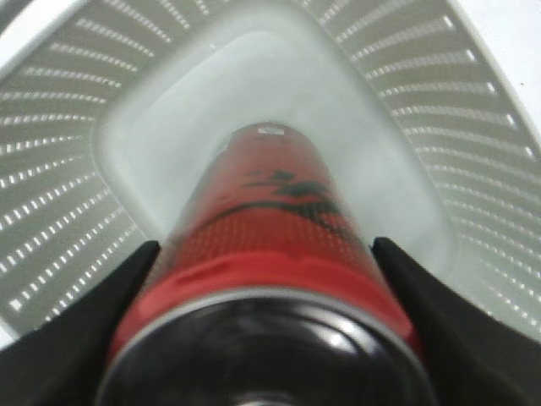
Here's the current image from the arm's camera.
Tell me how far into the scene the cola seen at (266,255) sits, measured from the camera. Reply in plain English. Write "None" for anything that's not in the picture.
In camera coordinates, the cola seen at (266,255) has a depth of 8 cm.

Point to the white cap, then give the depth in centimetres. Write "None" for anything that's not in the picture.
None

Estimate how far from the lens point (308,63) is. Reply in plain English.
Point (308,63) is at a depth of 19 cm.

